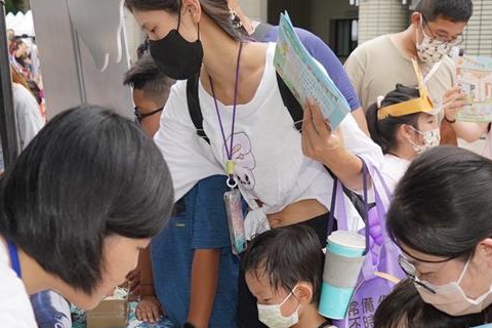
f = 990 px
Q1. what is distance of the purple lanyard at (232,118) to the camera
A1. 237.9 cm

